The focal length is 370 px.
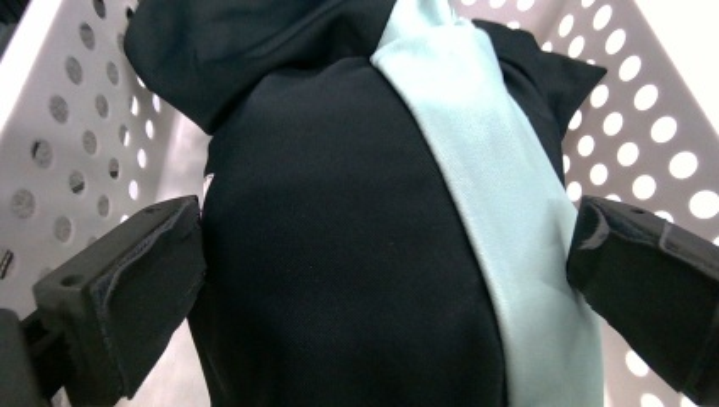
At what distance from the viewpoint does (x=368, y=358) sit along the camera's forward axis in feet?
0.25

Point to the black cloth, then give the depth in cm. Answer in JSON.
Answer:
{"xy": [339, 255], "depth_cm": 8.1}

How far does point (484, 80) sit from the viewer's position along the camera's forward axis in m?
0.09

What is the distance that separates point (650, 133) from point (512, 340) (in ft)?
0.37

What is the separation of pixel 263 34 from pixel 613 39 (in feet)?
0.47

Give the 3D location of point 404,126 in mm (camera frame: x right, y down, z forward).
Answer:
(11, -18, 88)

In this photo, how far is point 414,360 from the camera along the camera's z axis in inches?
2.99

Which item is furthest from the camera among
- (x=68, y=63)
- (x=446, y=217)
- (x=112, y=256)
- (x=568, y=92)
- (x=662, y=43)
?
(x=568, y=92)

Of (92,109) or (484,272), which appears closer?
(484,272)

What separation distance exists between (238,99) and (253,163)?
0.081 feet

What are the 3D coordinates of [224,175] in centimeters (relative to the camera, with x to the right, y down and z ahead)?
(-3.4, -0.7, 9.3)

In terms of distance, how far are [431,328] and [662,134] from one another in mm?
121

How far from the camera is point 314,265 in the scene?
8.1 centimetres

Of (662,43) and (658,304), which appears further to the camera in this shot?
(662,43)

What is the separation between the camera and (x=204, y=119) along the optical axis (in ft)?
0.36

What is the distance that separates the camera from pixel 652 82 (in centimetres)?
13.6

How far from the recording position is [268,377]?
79 mm

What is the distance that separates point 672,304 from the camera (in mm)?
64
